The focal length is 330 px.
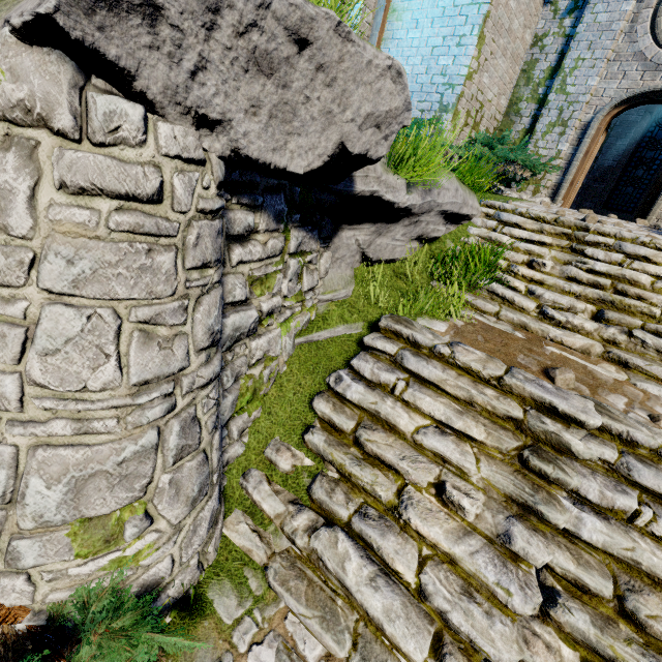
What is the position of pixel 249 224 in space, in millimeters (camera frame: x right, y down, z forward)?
(-716, -935, 2918)

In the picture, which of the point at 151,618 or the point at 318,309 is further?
the point at 318,309

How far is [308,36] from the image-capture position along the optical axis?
2.11 metres

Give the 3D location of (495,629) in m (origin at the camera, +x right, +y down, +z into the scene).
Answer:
(1.24, 2.24, 2.49)

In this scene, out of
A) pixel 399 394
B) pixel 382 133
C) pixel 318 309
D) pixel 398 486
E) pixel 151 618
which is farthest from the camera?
pixel 318 309

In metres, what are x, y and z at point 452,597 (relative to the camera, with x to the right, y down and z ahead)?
(0.95, 2.09, 2.60)

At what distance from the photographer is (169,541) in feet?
7.77

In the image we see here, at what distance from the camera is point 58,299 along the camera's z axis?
1.75 m

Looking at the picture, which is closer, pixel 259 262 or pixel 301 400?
pixel 259 262

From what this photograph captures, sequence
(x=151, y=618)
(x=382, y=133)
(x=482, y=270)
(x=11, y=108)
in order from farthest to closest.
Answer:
(x=482, y=270), (x=382, y=133), (x=151, y=618), (x=11, y=108)

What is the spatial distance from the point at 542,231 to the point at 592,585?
5.87 metres

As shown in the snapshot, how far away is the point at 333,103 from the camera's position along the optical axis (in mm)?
2447

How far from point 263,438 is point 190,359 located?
1723mm

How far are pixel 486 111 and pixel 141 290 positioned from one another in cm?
1081

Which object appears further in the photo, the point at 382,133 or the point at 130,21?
the point at 382,133

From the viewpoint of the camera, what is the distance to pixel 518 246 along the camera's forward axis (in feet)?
20.2

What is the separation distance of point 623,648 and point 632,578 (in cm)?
56

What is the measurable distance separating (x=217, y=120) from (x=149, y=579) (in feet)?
10.3

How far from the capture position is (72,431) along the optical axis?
73.7 inches

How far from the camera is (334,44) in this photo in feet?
7.22

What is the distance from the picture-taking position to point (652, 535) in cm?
288

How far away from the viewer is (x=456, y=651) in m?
2.47

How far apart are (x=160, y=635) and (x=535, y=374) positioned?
4.39 metres
